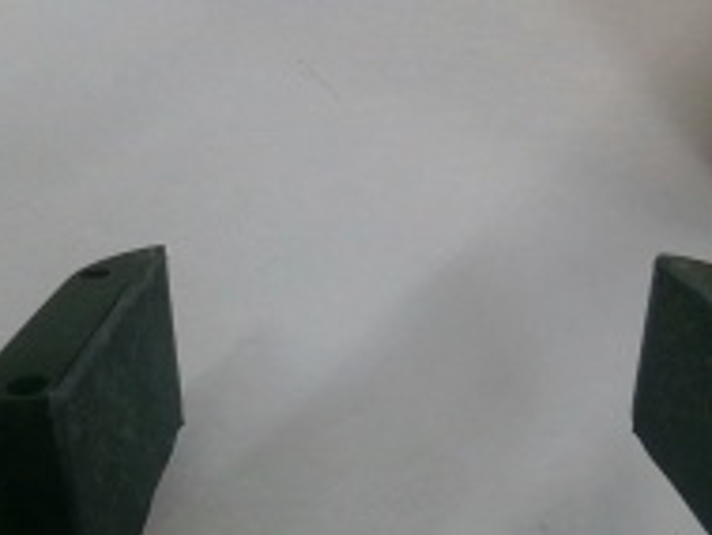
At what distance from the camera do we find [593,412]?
0.430ft

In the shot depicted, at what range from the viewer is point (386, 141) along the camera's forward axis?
15.2 centimetres

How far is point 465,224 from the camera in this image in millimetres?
146

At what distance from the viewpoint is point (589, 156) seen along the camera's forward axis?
6.31 inches

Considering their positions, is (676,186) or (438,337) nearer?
(438,337)

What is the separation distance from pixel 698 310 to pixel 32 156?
4.12 inches

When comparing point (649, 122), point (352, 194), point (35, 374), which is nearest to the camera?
point (35, 374)

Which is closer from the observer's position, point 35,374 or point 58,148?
point 35,374

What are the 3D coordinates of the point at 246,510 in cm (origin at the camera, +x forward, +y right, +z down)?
(11.2, -1.5, 3.4)

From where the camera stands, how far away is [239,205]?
0.456 ft

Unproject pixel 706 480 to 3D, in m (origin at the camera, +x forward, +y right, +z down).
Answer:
(0.090, 0.039, 0.024)

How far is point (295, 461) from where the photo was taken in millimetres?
117

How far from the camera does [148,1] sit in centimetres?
15.9

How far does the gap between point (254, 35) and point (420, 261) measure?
0.185 ft

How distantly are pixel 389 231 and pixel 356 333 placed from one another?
0.84 inches

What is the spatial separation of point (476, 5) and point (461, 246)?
2.43 inches

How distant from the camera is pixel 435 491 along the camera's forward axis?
0.389 ft

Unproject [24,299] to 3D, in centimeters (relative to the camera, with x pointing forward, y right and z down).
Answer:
(12.3, -5.0, 0.5)

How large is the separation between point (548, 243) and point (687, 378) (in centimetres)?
5.5

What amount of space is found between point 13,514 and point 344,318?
0.227ft

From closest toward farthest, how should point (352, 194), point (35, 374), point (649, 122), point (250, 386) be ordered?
point (35, 374)
point (250, 386)
point (352, 194)
point (649, 122)

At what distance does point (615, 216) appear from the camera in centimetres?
15.4

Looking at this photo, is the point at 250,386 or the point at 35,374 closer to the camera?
the point at 35,374
